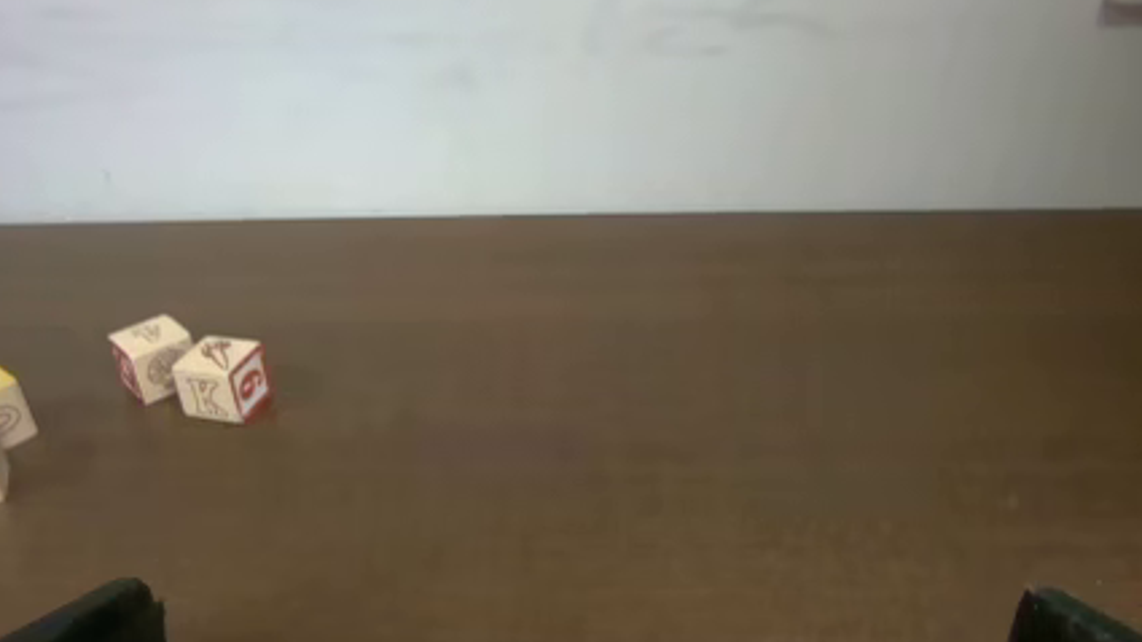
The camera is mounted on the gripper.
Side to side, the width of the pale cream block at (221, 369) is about 4 cm.
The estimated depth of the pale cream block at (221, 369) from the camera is 41 cm.
